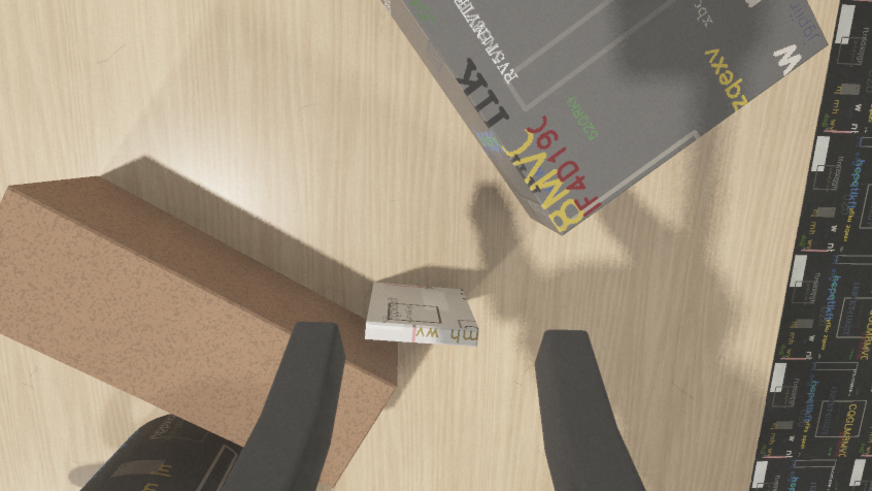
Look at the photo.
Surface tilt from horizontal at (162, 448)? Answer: 90 deg
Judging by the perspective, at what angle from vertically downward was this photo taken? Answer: 12 deg
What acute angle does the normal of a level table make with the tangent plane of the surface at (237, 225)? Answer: 90 deg
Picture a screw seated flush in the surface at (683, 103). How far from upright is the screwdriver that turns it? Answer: 0 deg
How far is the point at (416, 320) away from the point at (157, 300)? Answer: 0.089 m
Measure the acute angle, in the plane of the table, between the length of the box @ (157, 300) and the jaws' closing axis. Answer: 30 deg
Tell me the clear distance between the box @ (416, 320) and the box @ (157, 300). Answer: 0.011 m
